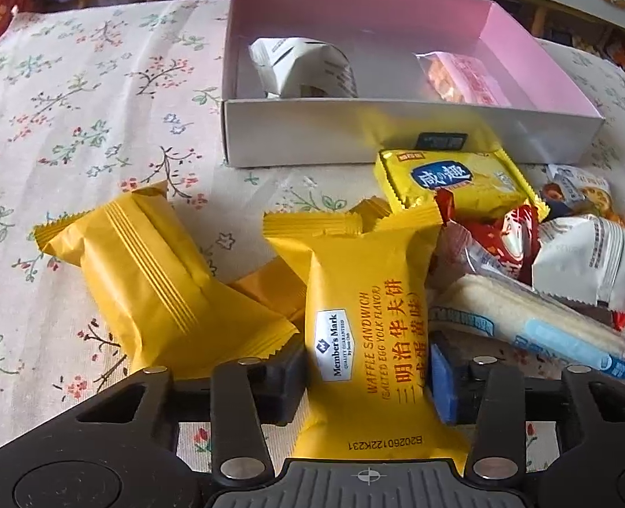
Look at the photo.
Query: Can you tell how far the spot at (487, 22) is from the camera, in inches? Answer in JSON.
Result: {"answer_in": 13.7}
Query: Need depth of the spot at (552, 492) from the camera. I need it in inches. Answer in JSON.
Result: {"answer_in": 1.9}
Query: Camera-to-spot at (538, 147) range, in inches? Answer in JSON.
Result: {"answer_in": 9.7}
Query: what depth is the spot at (341, 390) at
I need it in inches. Answer in JSON.
Result: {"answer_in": 4.8}
Query: What's the depth to the spot at (399, 146), in inches? Answer in JSON.
Result: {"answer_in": 9.2}
Query: From this vantage point, how far off is the spot at (92, 40), in inches? Answer in JSON.
Result: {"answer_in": 12.3}
Query: So how far is the spot at (341, 390) from the spot at (487, 22), in inches? Answer in JSON.
Result: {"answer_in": 15.0}
